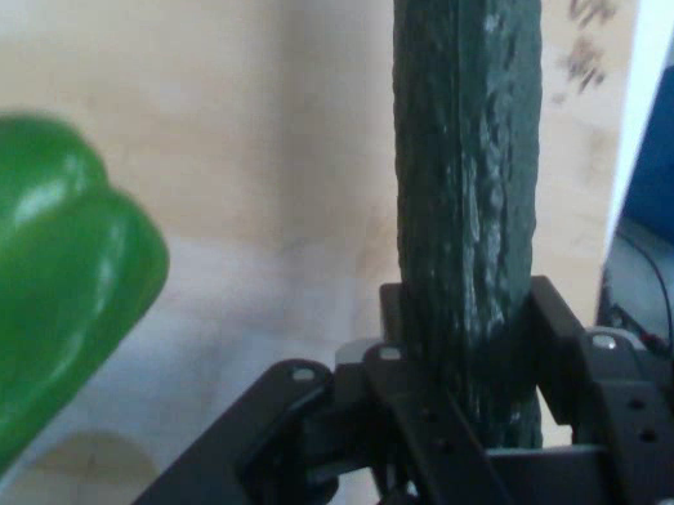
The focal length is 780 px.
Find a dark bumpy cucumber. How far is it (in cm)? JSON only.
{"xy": [469, 144], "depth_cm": 15.7}
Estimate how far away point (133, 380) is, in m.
0.23
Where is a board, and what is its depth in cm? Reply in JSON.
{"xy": [236, 106], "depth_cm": 24.3}
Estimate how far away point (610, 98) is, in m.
0.29
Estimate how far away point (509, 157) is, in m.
0.16
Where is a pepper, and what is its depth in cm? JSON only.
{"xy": [17, 299], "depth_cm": 16.5}
